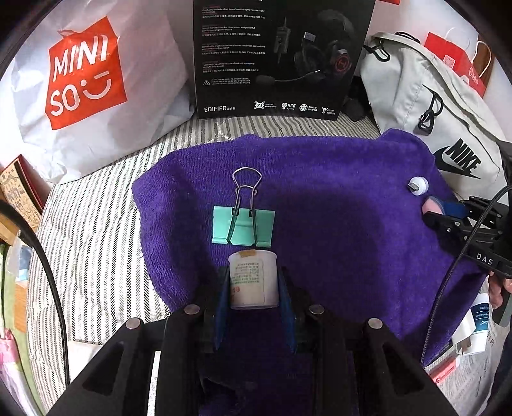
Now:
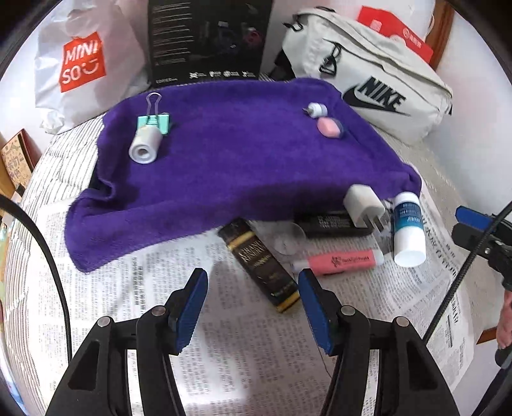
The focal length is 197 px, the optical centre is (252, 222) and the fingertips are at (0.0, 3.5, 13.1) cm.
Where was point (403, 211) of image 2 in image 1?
[479, 313]
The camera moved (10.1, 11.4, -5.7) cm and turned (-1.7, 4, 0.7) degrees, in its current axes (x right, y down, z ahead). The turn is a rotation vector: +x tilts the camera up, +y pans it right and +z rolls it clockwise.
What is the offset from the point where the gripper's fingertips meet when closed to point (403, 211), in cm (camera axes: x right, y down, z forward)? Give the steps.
In image 1: (479, 313)
Lens distortion: too large to triangulate
Depth by eye ≈ 16.1 cm
Right of the camera ≈ 15.7 cm
Down from the camera ≈ -1.2 cm
From the fingertips = (right, down, depth) − fingertips = (15.7, -1.2, 16.1) − (0.0, 3.5, 13.1) = (15.7, -4.7, 3.0) cm
Is that point where the fingertips would close? no
